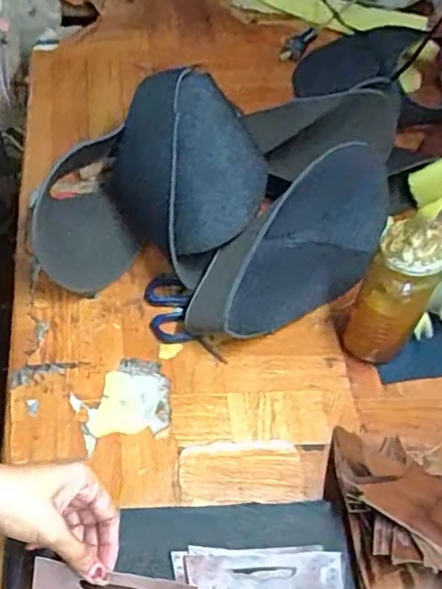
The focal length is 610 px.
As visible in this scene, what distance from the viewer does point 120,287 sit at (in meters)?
0.687

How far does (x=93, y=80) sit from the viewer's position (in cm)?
97.8

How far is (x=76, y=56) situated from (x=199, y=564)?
0.847 m

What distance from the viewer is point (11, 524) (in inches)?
14.71

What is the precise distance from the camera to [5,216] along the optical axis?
1.281m

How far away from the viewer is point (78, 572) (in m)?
0.408

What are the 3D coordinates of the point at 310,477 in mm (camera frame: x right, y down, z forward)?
(82, 171, 561)

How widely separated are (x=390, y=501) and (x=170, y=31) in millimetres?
821

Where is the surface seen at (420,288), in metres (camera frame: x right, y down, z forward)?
(0.172, 0.002, 0.587)

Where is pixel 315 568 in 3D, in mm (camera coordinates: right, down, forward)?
(77, 220, 471)

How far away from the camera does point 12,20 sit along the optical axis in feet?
3.781

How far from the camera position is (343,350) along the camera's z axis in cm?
66.4

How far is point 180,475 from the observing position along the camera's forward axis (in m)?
0.545

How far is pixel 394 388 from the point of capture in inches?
25.37

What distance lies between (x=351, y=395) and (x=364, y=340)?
0.056 meters

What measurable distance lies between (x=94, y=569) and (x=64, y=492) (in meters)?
0.065

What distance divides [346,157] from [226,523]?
0.418 metres
